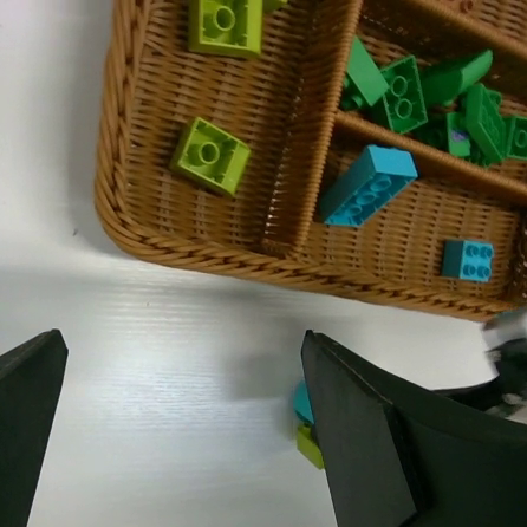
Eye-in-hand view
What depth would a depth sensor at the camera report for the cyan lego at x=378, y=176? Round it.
29cm
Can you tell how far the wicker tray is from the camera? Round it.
31cm
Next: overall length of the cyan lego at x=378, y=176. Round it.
7cm
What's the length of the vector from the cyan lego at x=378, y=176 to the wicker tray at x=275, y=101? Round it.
9cm
